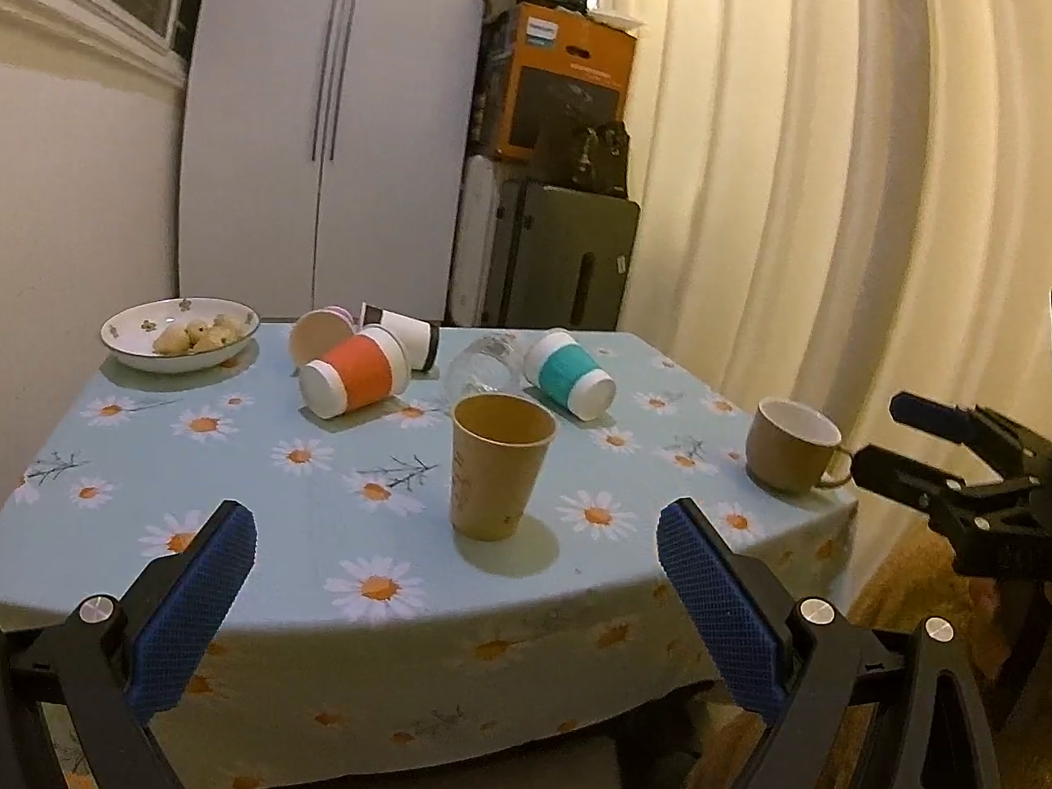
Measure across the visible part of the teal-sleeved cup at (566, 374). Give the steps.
Real size ≈ 11.0 cm
Edge pixels: (533, 344), (607, 410)
Size in the image = √((607 - 533)² + (410 - 344)²) = 99 px
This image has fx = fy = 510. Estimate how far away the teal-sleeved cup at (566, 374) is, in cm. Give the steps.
Distance from the camera = focal length × real size / size in the image = 510 × 11.0 / 99 = 56.7 cm
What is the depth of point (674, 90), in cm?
126.1
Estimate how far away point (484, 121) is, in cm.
162.5
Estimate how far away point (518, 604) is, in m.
0.289
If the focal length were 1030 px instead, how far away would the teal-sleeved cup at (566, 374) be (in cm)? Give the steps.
Distance from the camera = focal length × real size / size in the image = 1030 × 11.0 / 99 = 114.4 cm
